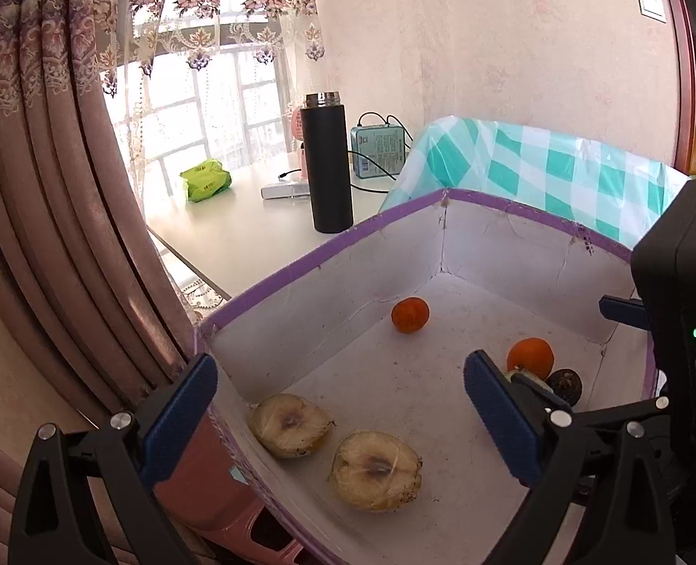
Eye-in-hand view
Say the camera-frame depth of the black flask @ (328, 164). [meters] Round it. 0.43 m
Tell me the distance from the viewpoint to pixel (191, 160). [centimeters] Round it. 97 cm
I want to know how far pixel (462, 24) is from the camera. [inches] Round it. 27 in
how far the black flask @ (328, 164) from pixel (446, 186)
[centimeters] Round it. 17 cm
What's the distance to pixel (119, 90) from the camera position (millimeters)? 465 mm
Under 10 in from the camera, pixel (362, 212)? No
